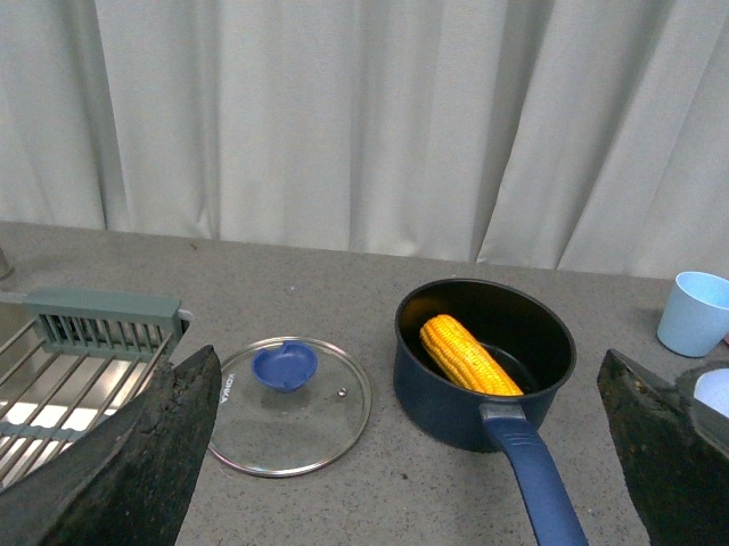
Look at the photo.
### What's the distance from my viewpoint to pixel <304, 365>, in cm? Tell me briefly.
Looking through the camera, pixel <304, 365> is about 43.4 centimetres away.

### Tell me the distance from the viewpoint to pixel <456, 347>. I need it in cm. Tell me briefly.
Looking through the camera, pixel <456, 347> is about 45.3 centimetres away.

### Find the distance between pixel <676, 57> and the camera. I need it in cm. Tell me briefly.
Pixel <676, 57> has a depth from the camera of 52.1 centimetres.

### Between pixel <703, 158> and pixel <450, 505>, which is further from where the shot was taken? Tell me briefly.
Given pixel <450, 505> and pixel <703, 158>, the farther one from the lens is pixel <703, 158>.

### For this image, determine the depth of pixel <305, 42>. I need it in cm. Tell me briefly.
The depth of pixel <305, 42> is 55.0 centimetres.

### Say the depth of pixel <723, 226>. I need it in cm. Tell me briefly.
The estimated depth of pixel <723, 226> from the camera is 65.2 centimetres.

